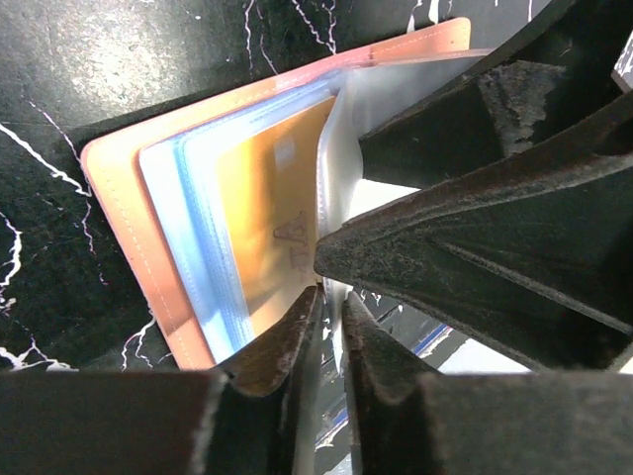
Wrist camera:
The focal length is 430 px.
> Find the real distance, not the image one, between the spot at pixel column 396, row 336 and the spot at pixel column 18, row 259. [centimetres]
22.5 centimetres.
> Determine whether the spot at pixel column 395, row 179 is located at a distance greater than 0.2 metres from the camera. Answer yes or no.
No.
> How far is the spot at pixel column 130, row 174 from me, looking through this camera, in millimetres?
116 millimetres.
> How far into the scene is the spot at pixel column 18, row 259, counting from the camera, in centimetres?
11.0 centimetres.
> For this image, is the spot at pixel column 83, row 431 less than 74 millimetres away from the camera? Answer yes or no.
Yes.
